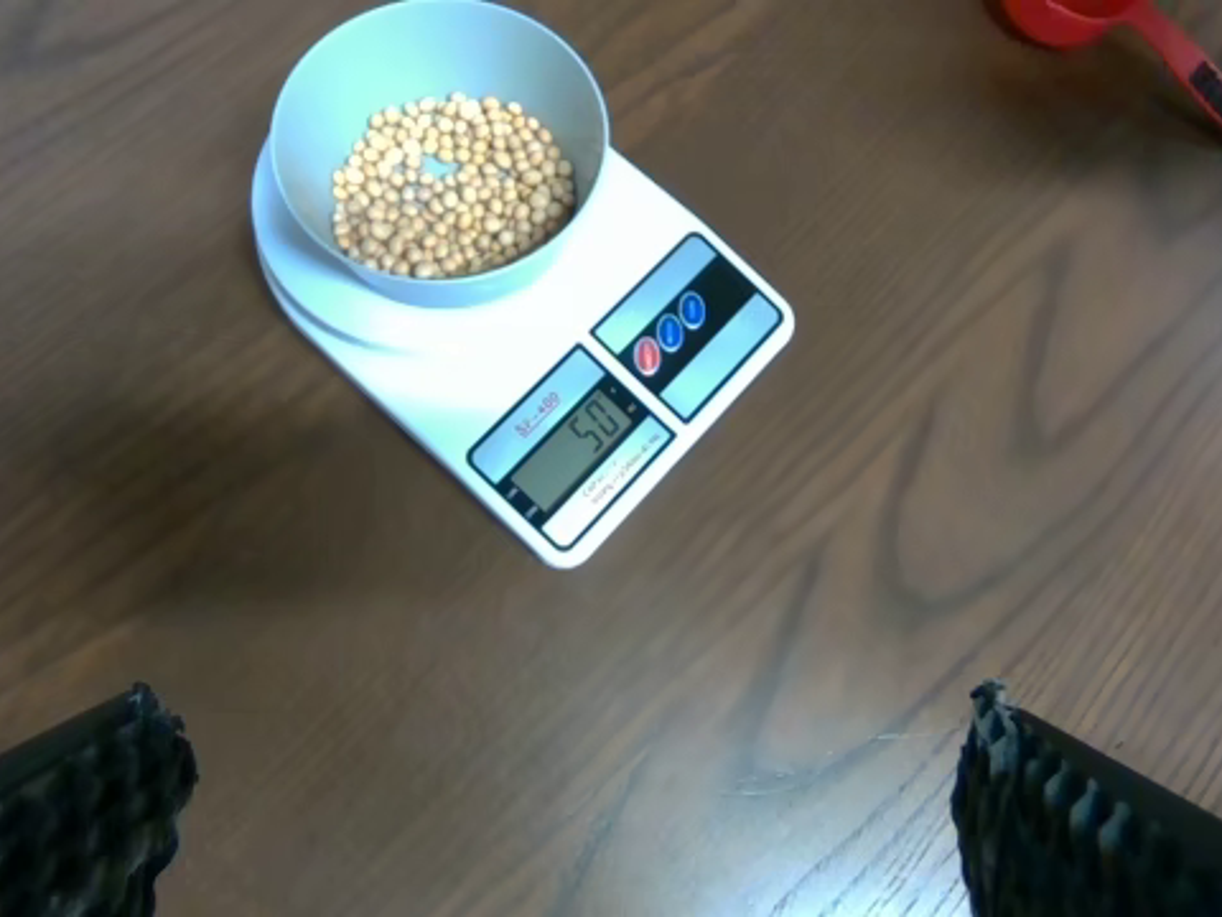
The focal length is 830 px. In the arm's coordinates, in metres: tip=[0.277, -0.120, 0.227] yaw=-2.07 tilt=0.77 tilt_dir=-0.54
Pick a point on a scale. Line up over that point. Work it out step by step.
Scale: at (558, 385)
Going straight down, the gripper lands at: (550, 734)
Gap right in the picture ≈ 0.001 m
Gap up in the picture ≈ 0.135 m
Picture right, in the arm's axes = (cos(yaw), sin(yaw)) = (cos(-2.07), sin(-2.07)) = (-0.479, -0.878)
Picture up, in the arm's axes = (-sin(yaw), cos(yaw)) = (0.878, -0.479)
Move = gap right × picture right + gap up × picture up = 0.001 × (-0.479, -0.878) + 0.135 × (0.878, -0.479) = (0.118, -0.066) m
Goal = tip + move = (0.277, -0.120) + (0.118, -0.066) = (0.395, -0.186) m
Distance to move = √(0.118² + (-0.066)²) = 0.135 m
Already lined up (within 0.02 m)? 0.135 ≥ 0.02, so no
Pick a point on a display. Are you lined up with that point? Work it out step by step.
Display: at (581, 441)
Going straight down, the gripper lands at: (550, 734)
Gap right in the picture ≈ 0.011 m
Gap up in the picture ≈ 0.112 m
Picture right, in the arm's axes = (cos(yaw), sin(yaw)) = (cos(-2.07), sin(-2.07)) = (-0.479, -0.878)
Picture up, in the arm's axes = (-sin(yaw), cos(yaw)) = (0.878, -0.479)
Move = gap right × picture right + gap up × picture up = 0.011 × (-0.479, -0.878) + 0.112 × (0.878, -0.479) = (0.093, -0.063) m
Goal = tip + move = (0.277, -0.120) + (0.093, -0.063) = (0.370, -0.183) m
Distance to move = √(0.093² + (-0.063)²) = 0.112 m
Lined up (within 0.02 m)? 0.112 ≥ 0.02, so no
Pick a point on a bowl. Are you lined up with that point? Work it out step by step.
Bowl: at (423, 49)
Going straight down, the gripper lands at: (550, 734)
Gap right in the picture ≈ -0.054 m
Gap up in the picture ≈ 0.256 m
Picture right, in the arm's axes = (cos(yaw), sin(yaw)) = (cos(-2.07), sin(-2.07)) = (-0.479, -0.878)
Picture up, in the arm's axes = (-sin(yaw), cos(yaw)) = (0.878, -0.479)
Move = gap right × picture right + gap up × picture up = -0.054 × (-0.479, -0.878) + 0.256 × (0.878, -0.479) = (0.251, -0.075) m
Goal = tip + move = (0.277, -0.120) + (0.251, -0.075) = (0.528, -0.195) m
Distance to move = √(0.251² + (-0.075)²) = 0.262 m
Lined up (within 0.02 m)? 0.262 ≥ 0.02, so no
